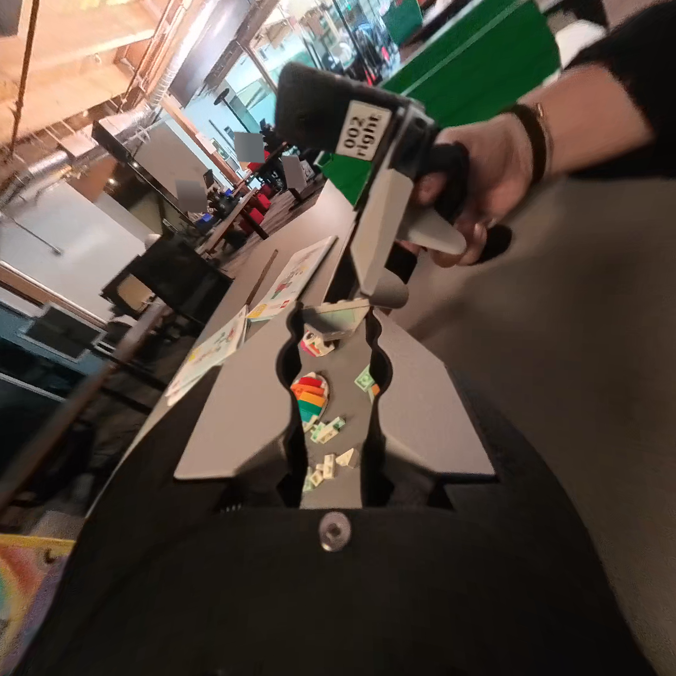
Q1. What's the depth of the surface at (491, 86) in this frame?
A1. 318 mm

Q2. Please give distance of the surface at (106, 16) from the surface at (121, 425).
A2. 5625 mm

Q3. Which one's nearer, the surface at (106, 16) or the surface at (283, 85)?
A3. the surface at (283, 85)

